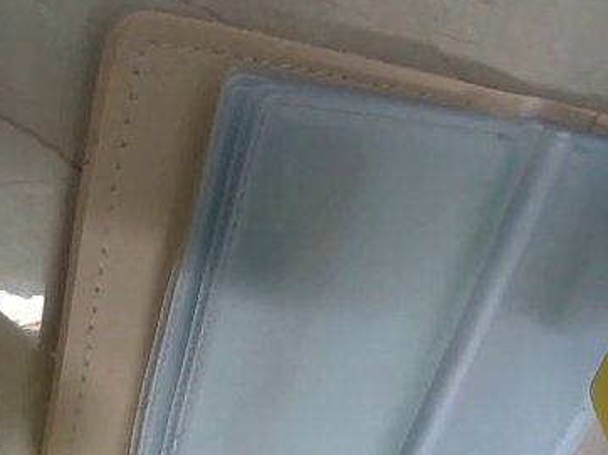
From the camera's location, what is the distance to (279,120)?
0.287 feet

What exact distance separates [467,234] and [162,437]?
0.06m

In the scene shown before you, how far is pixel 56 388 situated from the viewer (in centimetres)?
9.4

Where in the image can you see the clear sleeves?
(335, 334)

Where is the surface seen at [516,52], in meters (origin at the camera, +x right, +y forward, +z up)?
(0.038, 0.122, 0.031)

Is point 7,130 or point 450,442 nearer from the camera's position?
point 7,130

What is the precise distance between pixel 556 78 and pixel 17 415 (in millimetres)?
113

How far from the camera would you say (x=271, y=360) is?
0.10 m

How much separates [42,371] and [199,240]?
0.102 ft

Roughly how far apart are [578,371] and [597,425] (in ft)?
0.27

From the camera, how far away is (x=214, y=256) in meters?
0.09

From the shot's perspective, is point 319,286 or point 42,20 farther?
point 319,286

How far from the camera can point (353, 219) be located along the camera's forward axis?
0.10 metres

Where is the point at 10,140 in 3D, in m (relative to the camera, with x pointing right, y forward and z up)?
(-0.035, 0.078, 0.010)

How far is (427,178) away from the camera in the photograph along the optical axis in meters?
0.11

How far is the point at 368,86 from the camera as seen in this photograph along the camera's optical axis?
10.1 centimetres

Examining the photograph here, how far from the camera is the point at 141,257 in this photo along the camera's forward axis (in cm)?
9.4

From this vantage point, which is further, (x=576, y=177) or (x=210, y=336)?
(x=576, y=177)
